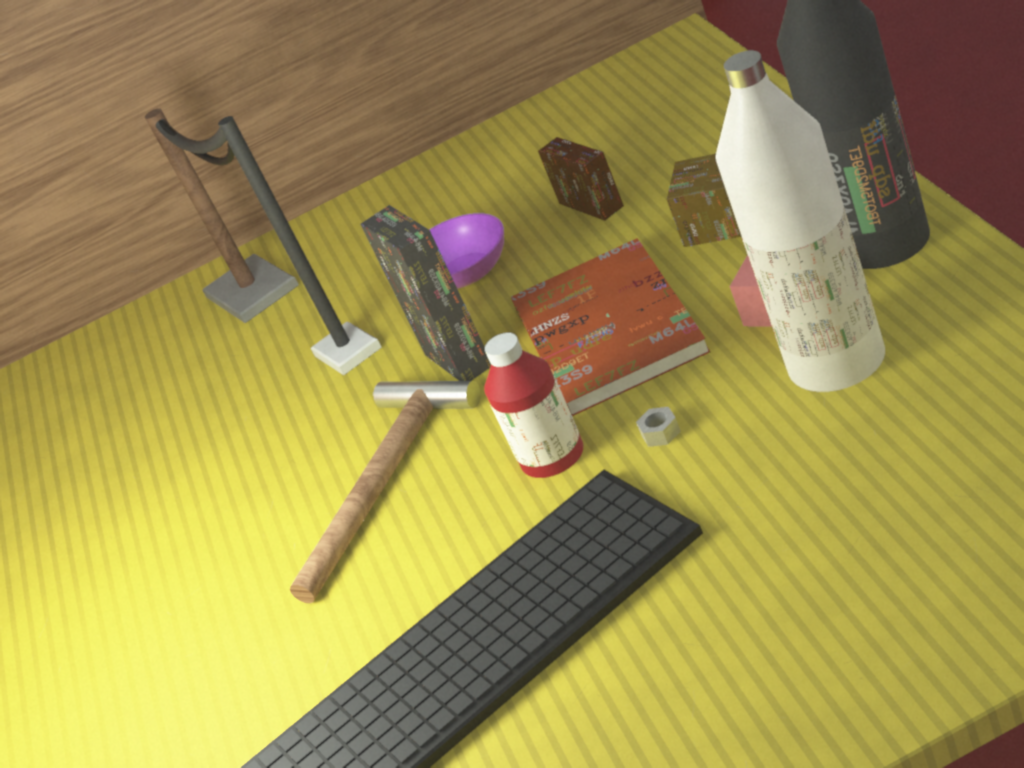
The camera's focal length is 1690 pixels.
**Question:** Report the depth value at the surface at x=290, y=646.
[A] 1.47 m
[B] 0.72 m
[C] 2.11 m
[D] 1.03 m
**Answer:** [A] 1.47 m

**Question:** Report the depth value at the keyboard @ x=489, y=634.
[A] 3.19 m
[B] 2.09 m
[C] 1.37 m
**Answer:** [C] 1.37 m

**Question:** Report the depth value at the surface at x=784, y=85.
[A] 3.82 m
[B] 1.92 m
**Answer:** [B] 1.92 m

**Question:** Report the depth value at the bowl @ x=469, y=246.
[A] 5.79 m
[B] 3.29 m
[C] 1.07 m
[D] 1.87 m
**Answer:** [D] 1.87 m

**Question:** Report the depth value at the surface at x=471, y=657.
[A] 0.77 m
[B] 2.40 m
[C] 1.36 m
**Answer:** [C] 1.36 m

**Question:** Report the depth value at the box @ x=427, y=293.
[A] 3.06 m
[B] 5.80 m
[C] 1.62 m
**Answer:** [C] 1.62 m

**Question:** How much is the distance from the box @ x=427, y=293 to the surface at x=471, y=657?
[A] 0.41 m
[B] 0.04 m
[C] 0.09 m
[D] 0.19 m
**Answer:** [A] 0.41 m

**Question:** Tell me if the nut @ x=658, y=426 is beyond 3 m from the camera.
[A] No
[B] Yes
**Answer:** [A] No

